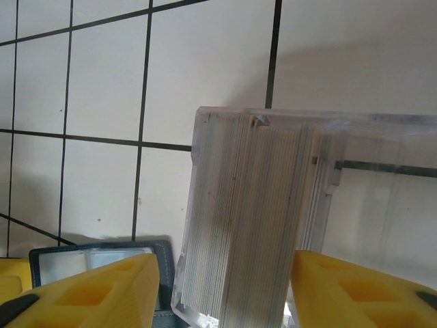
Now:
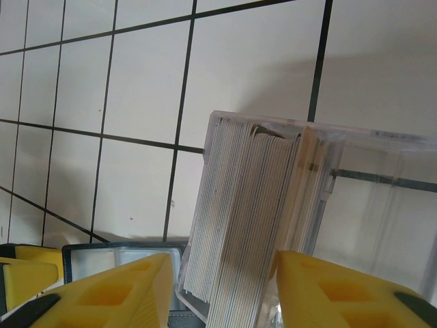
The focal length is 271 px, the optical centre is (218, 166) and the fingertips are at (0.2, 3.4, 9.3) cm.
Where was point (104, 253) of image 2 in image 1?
[74, 255]
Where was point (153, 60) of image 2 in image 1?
[112, 56]
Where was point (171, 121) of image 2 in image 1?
[134, 118]
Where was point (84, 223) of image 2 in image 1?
[51, 228]
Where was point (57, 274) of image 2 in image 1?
[20, 286]
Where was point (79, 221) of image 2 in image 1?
[46, 227]
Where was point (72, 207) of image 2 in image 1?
[38, 214]
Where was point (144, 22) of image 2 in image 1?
[101, 18]
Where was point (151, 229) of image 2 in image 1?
[120, 229]
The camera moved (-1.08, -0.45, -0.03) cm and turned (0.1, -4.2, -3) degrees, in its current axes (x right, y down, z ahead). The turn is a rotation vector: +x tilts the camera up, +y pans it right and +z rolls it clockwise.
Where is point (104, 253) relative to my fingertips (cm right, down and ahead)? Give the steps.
Same point in image 1: (74, 255)
Lens distortion: small, but the parallax is too slight for a reliable depth
Estimated depth ≈ 24.2 cm
Right of the camera = (x − centre x) × depth ÷ focal length = (104 − 218) × 24.2 ÷ 271 = -10.2 cm
Down from the camera = (y − centre y) × depth ÷ focal length = (253 − 166) × 24.2 ÷ 271 = 7.8 cm
Offset = (right, down, depth) − fingertips = (-10.2, 7.8, 24.2) − (0.2, 3.4, 9.3) = (-10.4, 4.4, 14.9) cm
Is that point where the fingertips would close? no
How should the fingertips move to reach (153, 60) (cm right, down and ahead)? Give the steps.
Same point in image 1: (112, 56)
Lens distortion: small
Without the rotation = (112, 56) rotated by (-0.1, 4.2, 3) degrees = (140, 54)
Parallax in x = 140 − 153 = -13 px
Pixels from centre = 140 − 218 = -78 px
Depth = (focal length × move right − pixels from centre × move ahead) ÷ parallax = (271 × (-1.08) − (-78) × (-0.03)) ÷ (-13) = (-292.68 − 2.34) ÷ (-13) = -295.02 ÷ (-13) = 22.7 cm
Right of the camera = (x − centre x) × depth ÷ focal length = (153 − 218) × 22.7 ÷ 271 = -5.4 cm
Down from the camera = (y − centre y) × depth ÷ focal length = (60 − 166) × 22.7 ÷ 271 = -8.9 cm
Offset = (right, down, depth) − fingertips = (-5.4, -8.9, 22.7) − (0.2, 3.4, 9.3) = (-5.6, -12.3, 13.4) cm
Is that point where the fingertips would close? no
